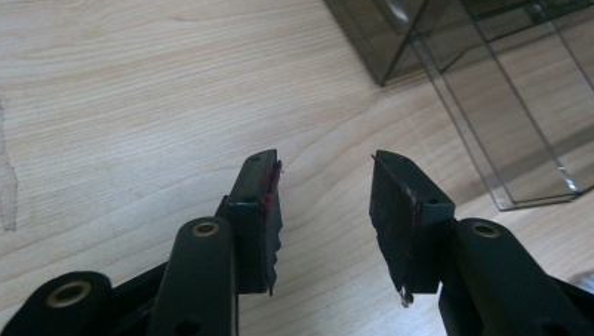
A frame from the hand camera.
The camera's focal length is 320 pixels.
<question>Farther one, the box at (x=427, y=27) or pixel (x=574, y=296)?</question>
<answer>The box at (x=427, y=27).</answer>
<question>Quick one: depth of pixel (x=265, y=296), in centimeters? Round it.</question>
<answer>14 cm.</answer>
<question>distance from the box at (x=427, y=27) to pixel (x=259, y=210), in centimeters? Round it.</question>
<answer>11 cm.</answer>
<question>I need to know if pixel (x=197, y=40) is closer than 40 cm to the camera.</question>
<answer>Yes.</answer>
